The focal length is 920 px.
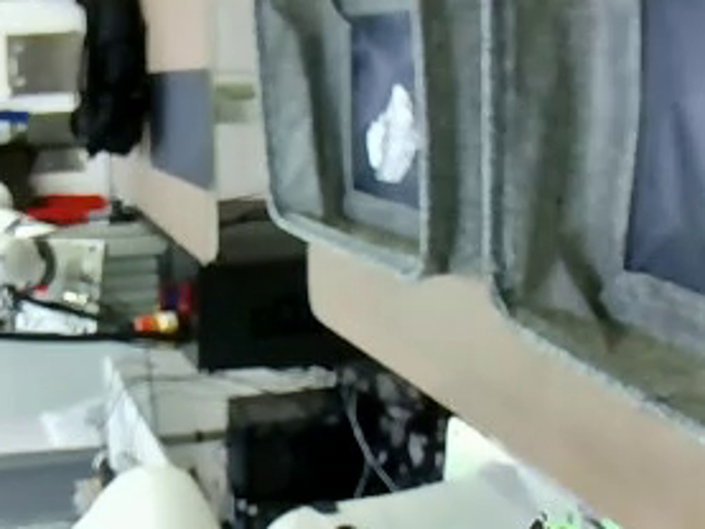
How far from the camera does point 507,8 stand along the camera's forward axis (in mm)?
487

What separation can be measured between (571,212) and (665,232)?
0.063m

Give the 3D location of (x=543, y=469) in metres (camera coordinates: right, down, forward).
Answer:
(0.130, 0.134, 0.608)

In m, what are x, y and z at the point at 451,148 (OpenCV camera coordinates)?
(0.065, -0.074, 0.595)

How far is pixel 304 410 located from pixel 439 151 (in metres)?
2.394

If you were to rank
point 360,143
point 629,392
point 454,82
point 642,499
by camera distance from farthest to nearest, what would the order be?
point 360,143 > point 454,82 > point 642,499 > point 629,392

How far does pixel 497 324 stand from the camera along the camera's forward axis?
65.4cm

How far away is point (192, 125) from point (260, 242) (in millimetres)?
285

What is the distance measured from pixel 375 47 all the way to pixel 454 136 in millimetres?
218

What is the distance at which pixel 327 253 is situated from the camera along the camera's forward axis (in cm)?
94.5

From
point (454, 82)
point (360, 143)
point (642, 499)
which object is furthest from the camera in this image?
point (360, 143)

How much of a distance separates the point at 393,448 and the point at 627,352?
242.7 centimetres

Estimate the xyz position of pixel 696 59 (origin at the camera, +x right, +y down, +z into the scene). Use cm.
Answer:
(17.6, -10.3, 44.6)

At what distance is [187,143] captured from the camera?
6.427 feet

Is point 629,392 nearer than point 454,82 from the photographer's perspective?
Yes

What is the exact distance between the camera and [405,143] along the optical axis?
0.706 m

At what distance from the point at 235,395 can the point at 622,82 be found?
2571 millimetres

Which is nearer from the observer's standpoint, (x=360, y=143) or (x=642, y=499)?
(x=642, y=499)

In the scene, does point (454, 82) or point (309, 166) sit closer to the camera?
point (454, 82)

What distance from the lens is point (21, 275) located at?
6.344 ft

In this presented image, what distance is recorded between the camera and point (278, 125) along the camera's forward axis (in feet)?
2.735

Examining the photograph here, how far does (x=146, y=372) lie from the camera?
9.339 ft

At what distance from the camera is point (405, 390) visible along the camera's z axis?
2.754 m
